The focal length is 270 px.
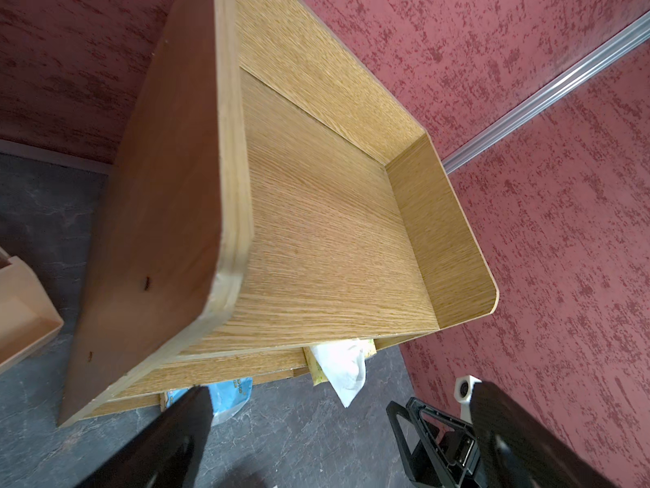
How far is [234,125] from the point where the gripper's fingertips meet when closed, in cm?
10.4

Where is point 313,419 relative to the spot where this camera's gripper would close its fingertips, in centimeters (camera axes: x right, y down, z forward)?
(-2.7, 26.7, 43.6)

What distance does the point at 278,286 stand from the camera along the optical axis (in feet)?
0.630

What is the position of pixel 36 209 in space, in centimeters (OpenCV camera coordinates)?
(-38.5, -4.3, 39.1)

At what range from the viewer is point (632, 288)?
53.3cm

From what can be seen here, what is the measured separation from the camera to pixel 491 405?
0.263ft

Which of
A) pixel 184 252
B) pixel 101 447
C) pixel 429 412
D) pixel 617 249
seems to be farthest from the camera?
pixel 617 249

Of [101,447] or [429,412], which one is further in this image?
[101,447]

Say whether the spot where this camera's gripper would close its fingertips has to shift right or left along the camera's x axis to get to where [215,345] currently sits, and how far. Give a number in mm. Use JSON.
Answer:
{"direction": "left", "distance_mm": 64}

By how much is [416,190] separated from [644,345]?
59.8 cm

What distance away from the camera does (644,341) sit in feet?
1.692

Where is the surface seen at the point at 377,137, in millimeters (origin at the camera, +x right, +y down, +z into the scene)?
(75, -141, 381)

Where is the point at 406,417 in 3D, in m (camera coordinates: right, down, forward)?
(0.105, 0.206, 0.343)

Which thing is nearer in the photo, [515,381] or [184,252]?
[184,252]

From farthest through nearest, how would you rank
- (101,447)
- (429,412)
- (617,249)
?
(617,249) > (101,447) > (429,412)

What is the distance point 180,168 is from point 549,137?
842mm

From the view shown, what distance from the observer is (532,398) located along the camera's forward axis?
2.088 ft

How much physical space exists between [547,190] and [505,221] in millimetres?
112

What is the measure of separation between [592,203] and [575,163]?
0.099 metres

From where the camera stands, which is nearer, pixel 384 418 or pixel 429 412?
pixel 429 412

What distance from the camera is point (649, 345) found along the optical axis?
0.511 metres

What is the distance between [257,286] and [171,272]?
0.224ft

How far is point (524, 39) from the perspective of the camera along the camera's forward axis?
0.488 metres

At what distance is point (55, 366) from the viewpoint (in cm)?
34.0

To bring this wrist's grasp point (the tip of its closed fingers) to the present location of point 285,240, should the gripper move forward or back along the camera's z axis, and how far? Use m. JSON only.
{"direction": "forward", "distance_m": 0.120}

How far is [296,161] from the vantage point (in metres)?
0.269

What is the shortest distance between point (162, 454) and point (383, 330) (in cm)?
20.6
